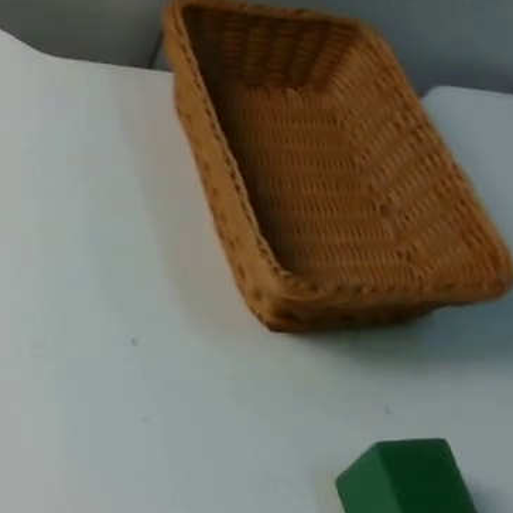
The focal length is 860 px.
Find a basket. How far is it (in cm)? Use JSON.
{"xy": [349, 296], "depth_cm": 52.6}
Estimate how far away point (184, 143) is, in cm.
66.6
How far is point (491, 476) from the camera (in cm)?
56.7
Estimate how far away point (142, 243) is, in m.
0.59
